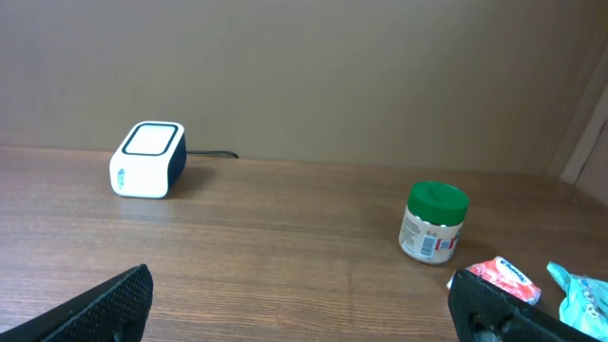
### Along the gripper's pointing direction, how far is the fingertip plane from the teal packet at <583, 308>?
14.4 cm

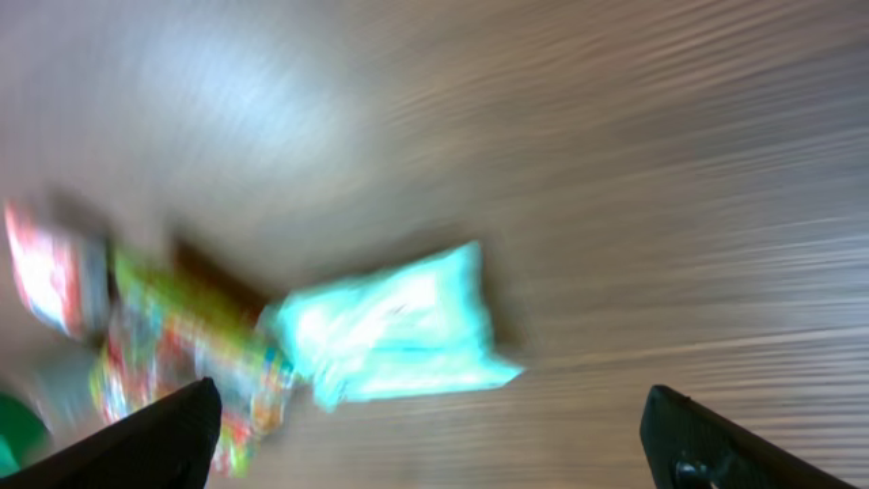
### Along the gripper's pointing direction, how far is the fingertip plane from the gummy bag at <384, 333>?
11.8 cm

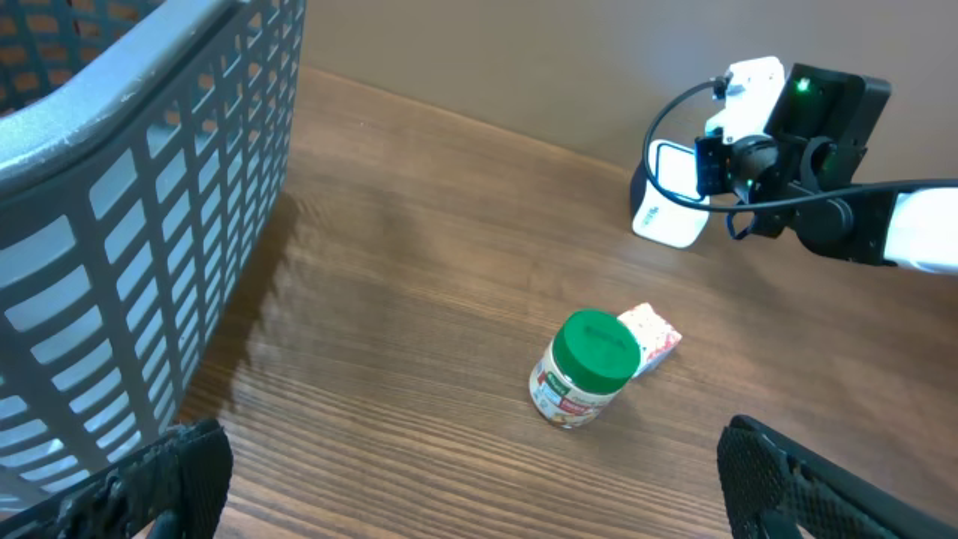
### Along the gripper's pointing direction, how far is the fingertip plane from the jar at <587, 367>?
22.1 cm

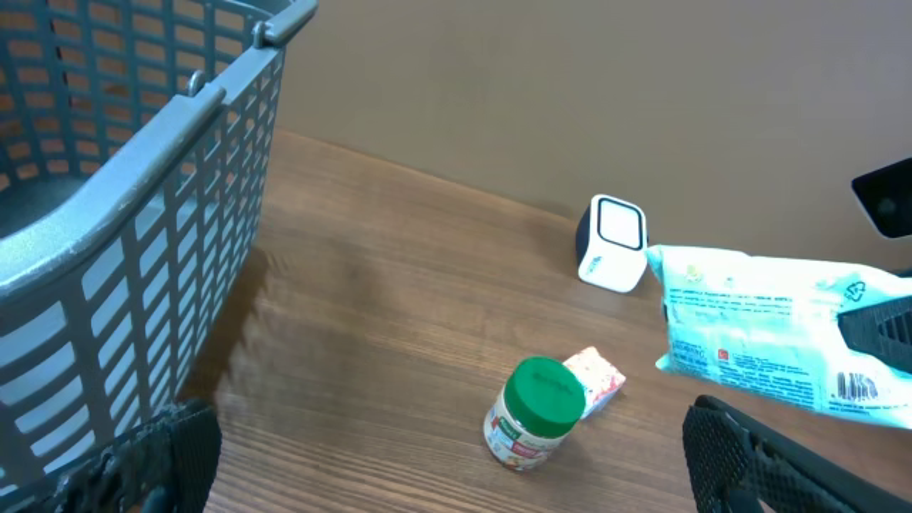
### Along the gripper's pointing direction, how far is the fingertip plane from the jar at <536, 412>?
20.5 cm

